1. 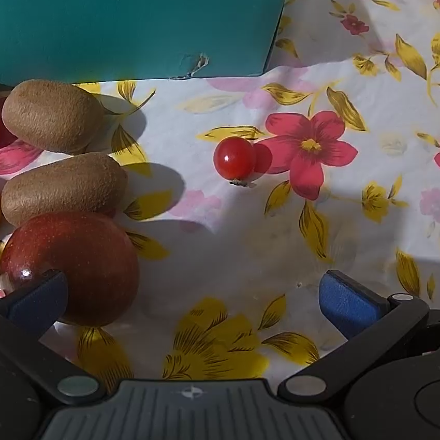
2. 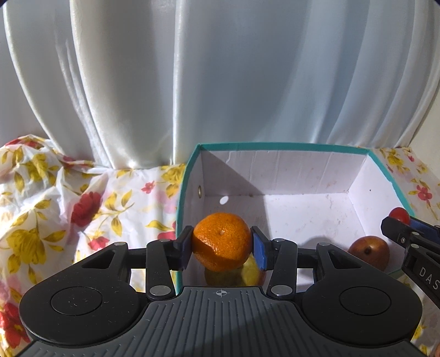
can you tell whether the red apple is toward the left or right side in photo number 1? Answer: Left.
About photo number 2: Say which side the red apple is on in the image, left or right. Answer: Right.
